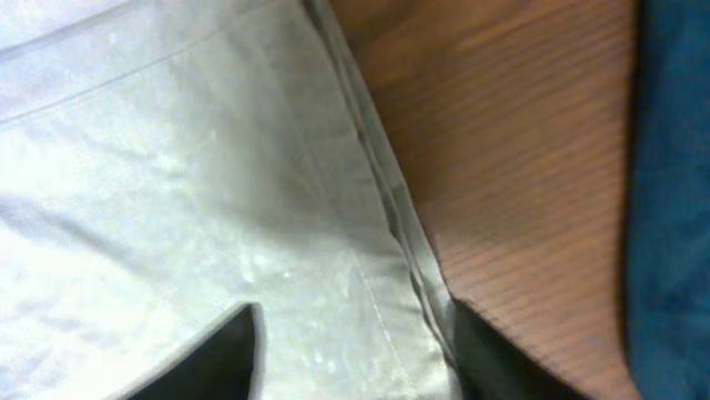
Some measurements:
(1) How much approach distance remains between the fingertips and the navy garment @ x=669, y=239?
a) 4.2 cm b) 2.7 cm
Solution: b
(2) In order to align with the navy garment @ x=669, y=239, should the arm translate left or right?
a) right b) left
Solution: a
